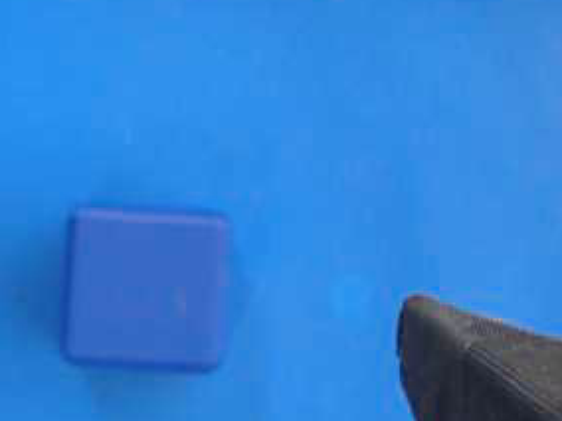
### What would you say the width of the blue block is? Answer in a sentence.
My estimate is 4.0 centimetres.

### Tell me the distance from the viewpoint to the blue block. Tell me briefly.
Roughly 31.0 centimetres.

